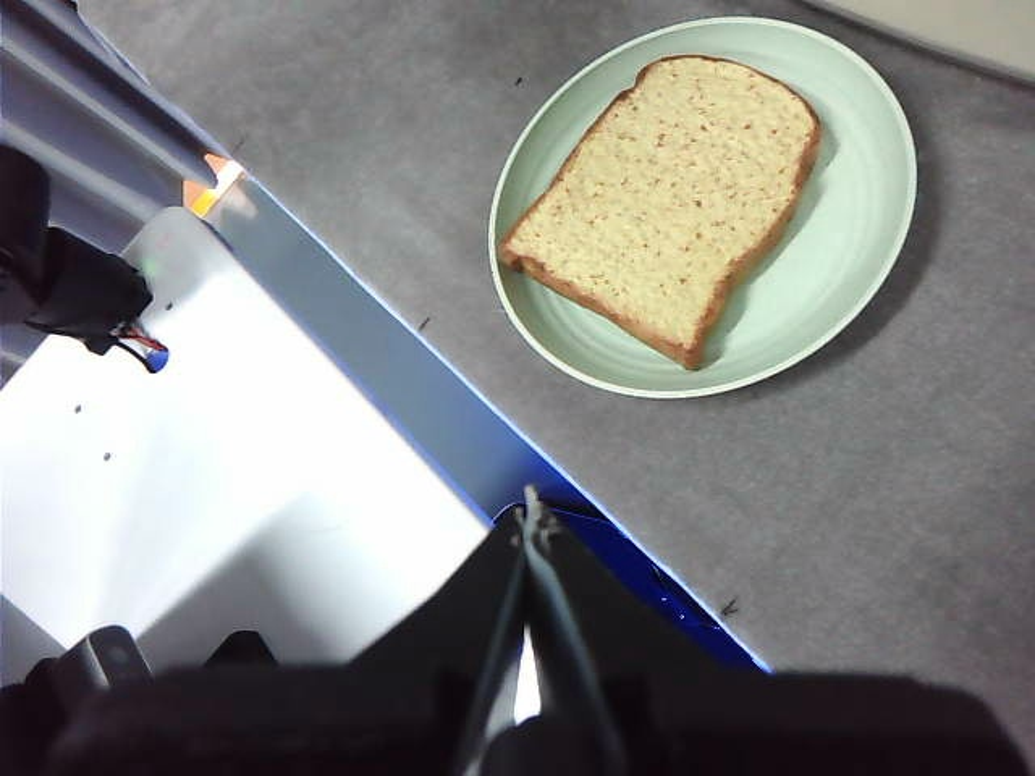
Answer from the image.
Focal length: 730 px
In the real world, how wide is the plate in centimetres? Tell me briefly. Side to side, the width of the plate is about 19.8 cm.
